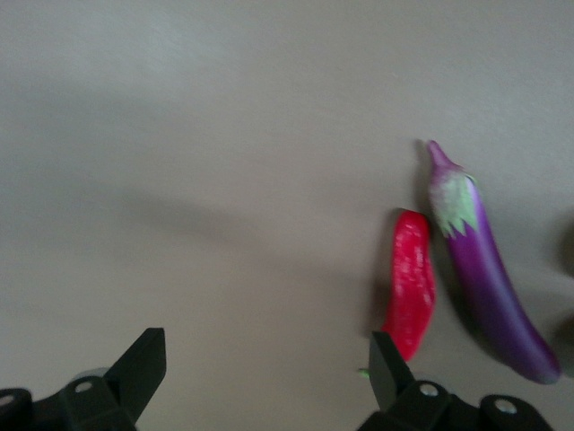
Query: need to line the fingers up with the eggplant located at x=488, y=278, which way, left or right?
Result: To grasp the eggplant located at x=488, y=278, the jaws have to slide right.
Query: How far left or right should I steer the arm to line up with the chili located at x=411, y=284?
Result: Taken left-right from the claw, the chili located at x=411, y=284 is located 11.2 centimetres right.
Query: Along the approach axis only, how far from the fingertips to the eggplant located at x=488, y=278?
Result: The eggplant located at x=488, y=278 lies ahead of the gripper tips, along the gripper axis, by 12.1 centimetres.
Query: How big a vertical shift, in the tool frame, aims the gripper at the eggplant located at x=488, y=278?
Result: Seen from the wrist camera, the eggplant located at x=488, y=278 sits off the gripper axis vertically, at 0.3 centimetres up.
